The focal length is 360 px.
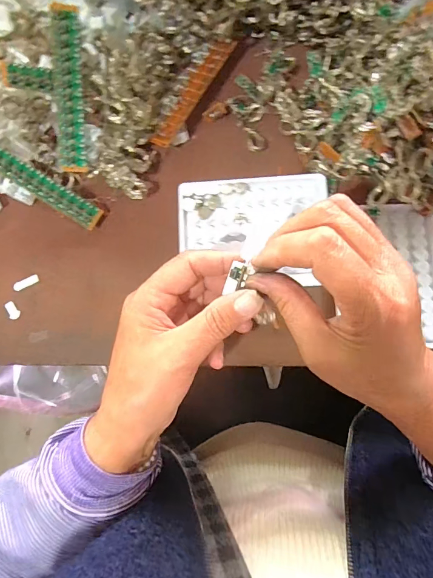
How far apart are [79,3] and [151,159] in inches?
6.91

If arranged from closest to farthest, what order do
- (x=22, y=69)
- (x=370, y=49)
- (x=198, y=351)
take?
(x=198, y=351), (x=22, y=69), (x=370, y=49)

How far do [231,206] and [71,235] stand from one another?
6.39 inches

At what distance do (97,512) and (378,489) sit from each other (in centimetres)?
19.5

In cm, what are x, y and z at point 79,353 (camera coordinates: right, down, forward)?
(-12.7, 6.0, 33.8)

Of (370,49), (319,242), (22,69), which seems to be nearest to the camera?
(319,242)

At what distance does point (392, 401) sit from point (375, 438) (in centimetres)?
13.0

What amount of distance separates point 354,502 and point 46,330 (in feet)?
0.960

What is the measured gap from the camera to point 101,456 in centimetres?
23.1

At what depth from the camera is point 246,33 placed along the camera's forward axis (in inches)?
15.20

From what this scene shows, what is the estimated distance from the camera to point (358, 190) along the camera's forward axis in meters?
0.352

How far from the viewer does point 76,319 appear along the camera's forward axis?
13.61 inches

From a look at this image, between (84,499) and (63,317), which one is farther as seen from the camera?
(63,317)

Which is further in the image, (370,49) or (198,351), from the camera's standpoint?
(370,49)

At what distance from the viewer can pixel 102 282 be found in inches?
14.09

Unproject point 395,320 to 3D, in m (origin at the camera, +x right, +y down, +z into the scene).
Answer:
(0.085, 0.015, 0.173)

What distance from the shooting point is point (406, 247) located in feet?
1.087

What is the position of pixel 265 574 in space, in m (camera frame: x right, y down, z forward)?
(0.031, 0.182, 0.232)

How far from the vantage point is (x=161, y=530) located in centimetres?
22.9

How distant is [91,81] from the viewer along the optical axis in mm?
322

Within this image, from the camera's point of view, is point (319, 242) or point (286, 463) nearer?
point (319, 242)

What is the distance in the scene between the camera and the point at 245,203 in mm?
330

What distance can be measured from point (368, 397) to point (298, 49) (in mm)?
353
